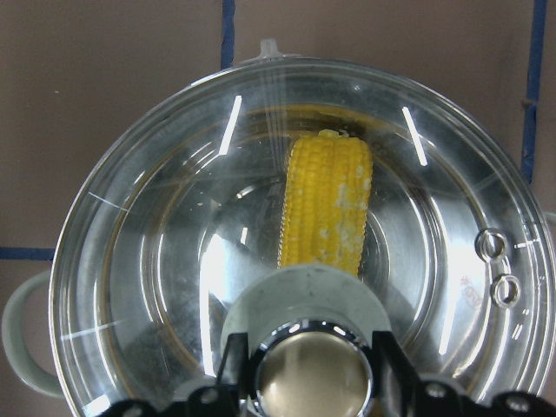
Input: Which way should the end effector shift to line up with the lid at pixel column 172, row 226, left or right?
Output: Left
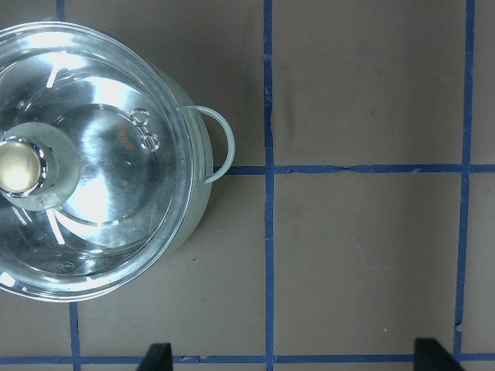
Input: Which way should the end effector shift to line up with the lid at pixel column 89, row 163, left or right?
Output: Left
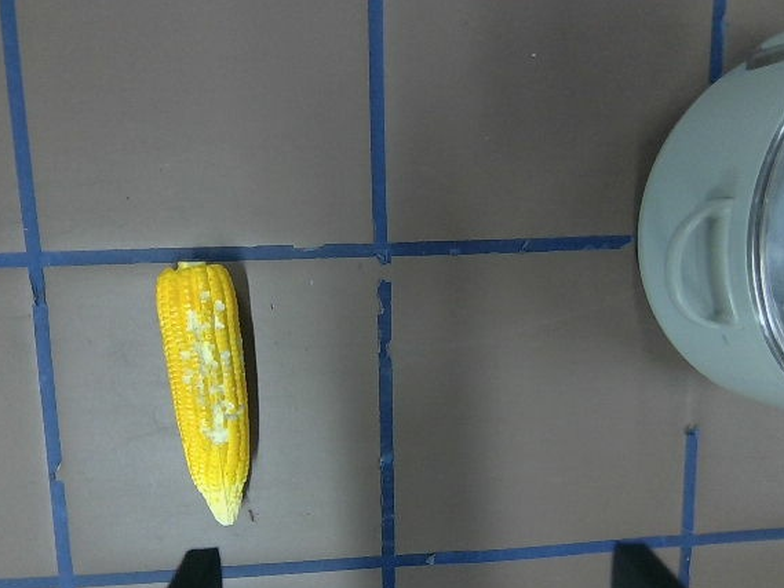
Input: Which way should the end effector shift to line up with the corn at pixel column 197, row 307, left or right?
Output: Left
